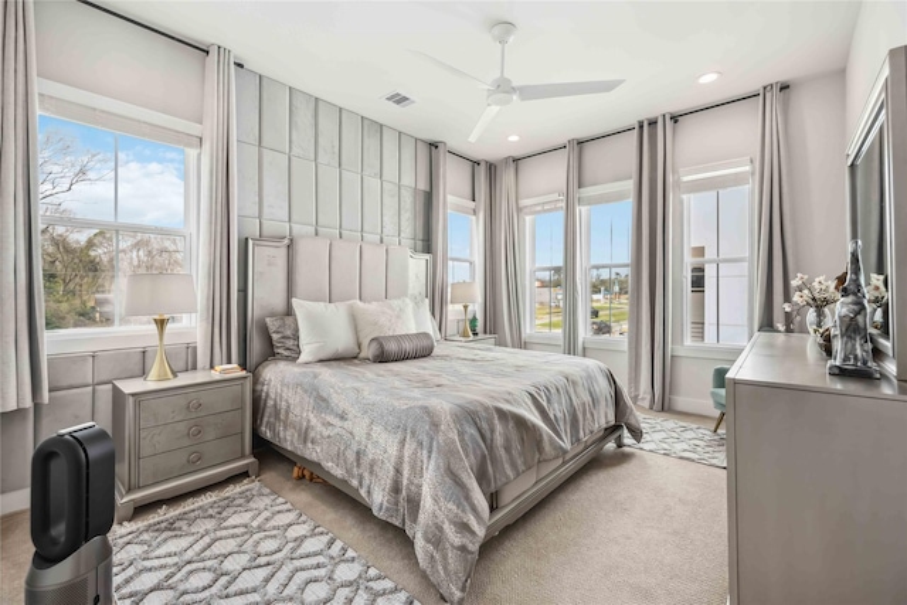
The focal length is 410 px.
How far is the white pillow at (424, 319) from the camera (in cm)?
386.7
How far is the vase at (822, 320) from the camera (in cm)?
225.6
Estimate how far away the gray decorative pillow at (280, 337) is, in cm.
315.4
